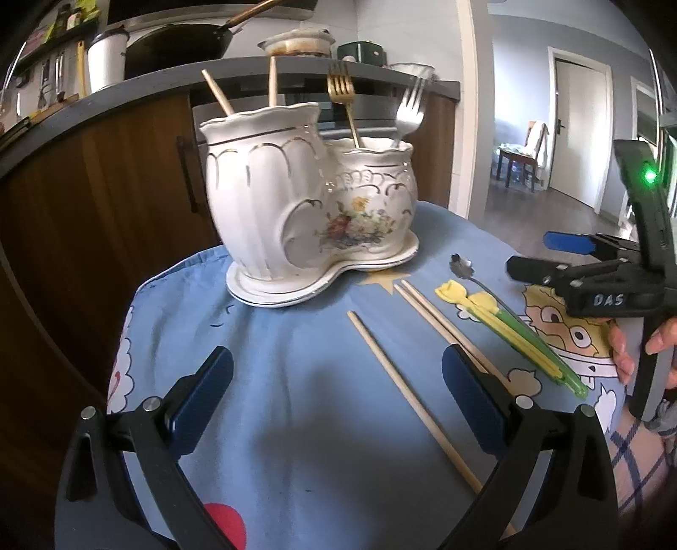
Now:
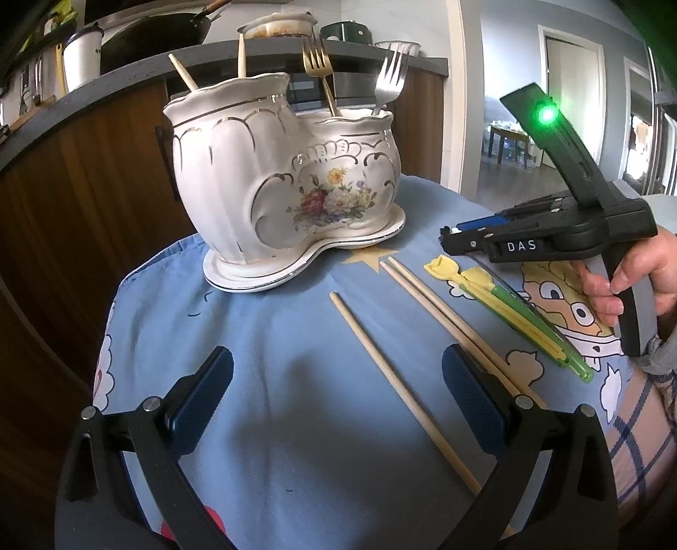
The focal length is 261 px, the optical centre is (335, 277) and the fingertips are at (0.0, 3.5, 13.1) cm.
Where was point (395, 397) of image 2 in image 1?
[407, 407]
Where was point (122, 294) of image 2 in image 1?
[141, 300]
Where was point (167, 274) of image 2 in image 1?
[187, 284]
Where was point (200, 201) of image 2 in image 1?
[233, 219]
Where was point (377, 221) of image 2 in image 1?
[393, 246]
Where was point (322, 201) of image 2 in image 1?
[345, 226]
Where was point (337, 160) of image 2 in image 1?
[361, 188]
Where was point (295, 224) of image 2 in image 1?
[320, 247]
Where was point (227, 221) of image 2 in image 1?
[258, 241]
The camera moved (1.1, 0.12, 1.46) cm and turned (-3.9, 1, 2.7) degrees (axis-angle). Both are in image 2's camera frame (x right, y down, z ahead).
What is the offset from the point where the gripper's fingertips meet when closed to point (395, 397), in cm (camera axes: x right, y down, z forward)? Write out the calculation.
Same point in image 1: (407, 407)
Lens distortion: too large to triangulate
Depth ≈ 12.5 cm
Right of the camera ≈ 3.2 cm
Down from the camera ≈ 6.3 cm
From the fingertips = (right, down, depth) - fingertips = (3.2, 6.3, 12.5) - (0.0, 3.5, 13.1) = (3.2, 2.8, -0.6) cm
Would closing now pinch that exact spot? no
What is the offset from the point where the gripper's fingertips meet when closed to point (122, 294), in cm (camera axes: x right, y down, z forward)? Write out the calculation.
Same point in image 1: (141, 300)
Lens distortion: too large to triangulate
Depth ≈ 19.8 cm
Right of the camera ≈ -21.5 cm
Down from the camera ≈ 1.7 cm
From the fingertips = (right, down, depth) - fingertips = (-21.5, 1.7, 19.8) - (0.0, 3.5, 13.1) = (-21.5, -1.8, 6.7) cm
Would closing now pinch that exact spot? no
